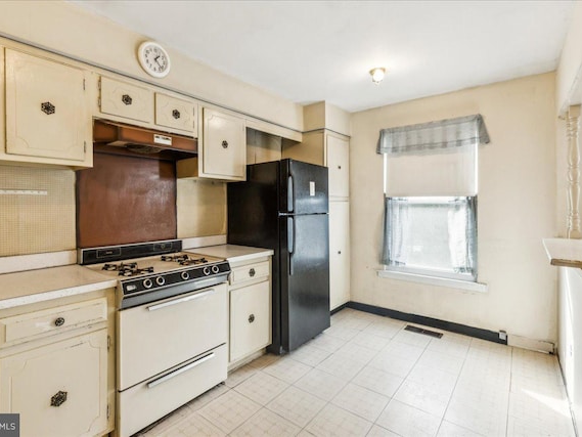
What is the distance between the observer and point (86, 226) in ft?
6.92

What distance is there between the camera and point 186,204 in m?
2.80

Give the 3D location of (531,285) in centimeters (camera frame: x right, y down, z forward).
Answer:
(225, 63, 296)

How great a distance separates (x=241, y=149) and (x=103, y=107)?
48.4 inches

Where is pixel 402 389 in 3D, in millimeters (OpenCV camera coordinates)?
(835, 1289, 2331)

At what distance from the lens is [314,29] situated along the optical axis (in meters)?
2.14

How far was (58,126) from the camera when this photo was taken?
1.74 meters

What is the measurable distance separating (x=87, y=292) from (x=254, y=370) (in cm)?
153

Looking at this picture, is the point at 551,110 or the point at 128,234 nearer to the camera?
the point at 128,234

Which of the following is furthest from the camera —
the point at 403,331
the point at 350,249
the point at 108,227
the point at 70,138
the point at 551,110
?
the point at 350,249

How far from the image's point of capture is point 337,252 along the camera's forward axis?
3837mm

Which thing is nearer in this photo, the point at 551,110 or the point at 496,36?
the point at 496,36

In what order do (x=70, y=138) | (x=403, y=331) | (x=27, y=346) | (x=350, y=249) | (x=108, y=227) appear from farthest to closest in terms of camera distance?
(x=350, y=249) > (x=403, y=331) > (x=108, y=227) > (x=70, y=138) > (x=27, y=346)

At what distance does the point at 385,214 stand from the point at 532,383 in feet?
6.58

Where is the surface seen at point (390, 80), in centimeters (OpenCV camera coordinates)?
(97, -136, 304)

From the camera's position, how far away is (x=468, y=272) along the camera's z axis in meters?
3.26

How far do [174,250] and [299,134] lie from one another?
2035 mm

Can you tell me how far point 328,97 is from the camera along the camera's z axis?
3.48m

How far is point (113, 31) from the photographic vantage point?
197 centimetres

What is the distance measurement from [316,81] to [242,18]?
116 cm

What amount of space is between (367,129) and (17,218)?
3.59m

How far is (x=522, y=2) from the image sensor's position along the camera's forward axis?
191 cm

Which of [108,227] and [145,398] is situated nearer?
[145,398]
